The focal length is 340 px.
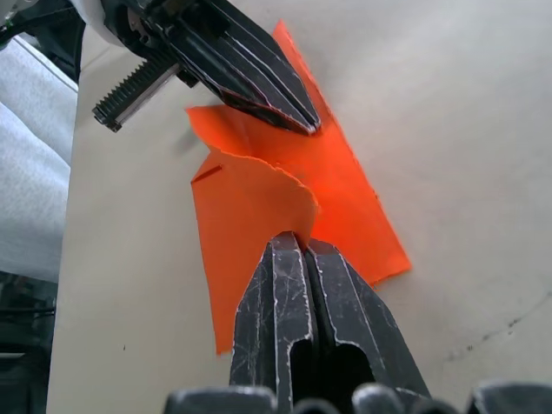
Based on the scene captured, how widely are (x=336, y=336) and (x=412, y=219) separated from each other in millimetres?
62

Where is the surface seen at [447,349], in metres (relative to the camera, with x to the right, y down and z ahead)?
(0.045, 0.037, 0.089)

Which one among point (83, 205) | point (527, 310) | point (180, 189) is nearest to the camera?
point (527, 310)

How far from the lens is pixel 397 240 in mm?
105

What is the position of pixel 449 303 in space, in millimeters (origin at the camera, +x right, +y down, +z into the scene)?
(48, 27, 93)

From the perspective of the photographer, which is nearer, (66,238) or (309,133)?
(309,133)

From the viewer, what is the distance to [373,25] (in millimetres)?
151

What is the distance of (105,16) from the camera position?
144 mm

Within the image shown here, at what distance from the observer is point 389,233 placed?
0.353ft

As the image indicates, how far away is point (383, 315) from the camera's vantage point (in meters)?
0.065

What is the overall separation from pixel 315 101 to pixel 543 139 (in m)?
0.081

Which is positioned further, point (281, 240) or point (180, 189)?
point (180, 189)

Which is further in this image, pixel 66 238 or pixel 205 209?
pixel 66 238

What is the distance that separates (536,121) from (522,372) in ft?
0.234

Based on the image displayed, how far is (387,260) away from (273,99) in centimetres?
7.3

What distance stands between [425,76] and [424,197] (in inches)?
1.98

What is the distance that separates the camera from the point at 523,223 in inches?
3.61

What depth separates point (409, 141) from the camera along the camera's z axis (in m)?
0.119

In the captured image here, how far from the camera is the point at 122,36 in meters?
0.148

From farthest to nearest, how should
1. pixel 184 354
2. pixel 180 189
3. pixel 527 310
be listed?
pixel 180 189, pixel 184 354, pixel 527 310

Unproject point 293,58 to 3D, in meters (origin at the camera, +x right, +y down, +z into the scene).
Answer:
(0.008, -0.071, 0.163)

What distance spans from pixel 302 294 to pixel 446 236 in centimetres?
5.8

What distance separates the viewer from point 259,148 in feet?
0.489
